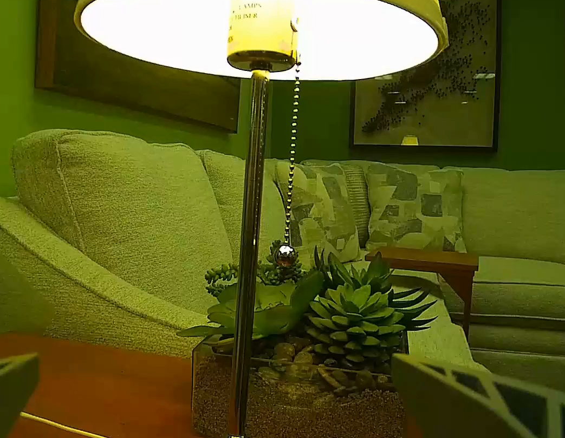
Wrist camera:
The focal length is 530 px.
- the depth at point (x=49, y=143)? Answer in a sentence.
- Point (x=49, y=143) is at a depth of 0.90m.
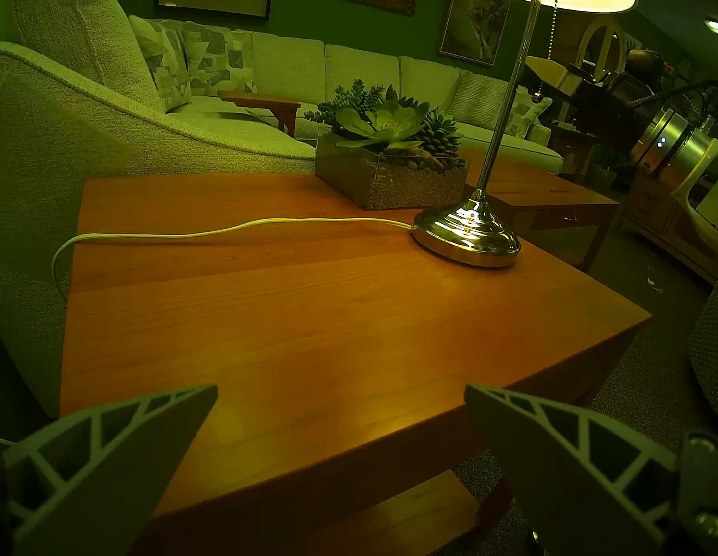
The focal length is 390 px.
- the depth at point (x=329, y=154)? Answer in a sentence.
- Point (x=329, y=154) is at a depth of 0.66m.
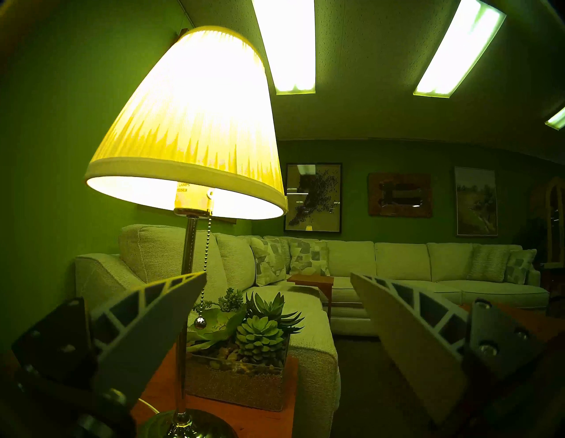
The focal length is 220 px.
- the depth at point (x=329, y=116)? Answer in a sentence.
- Point (x=329, y=116) is at a depth of 2.57m.
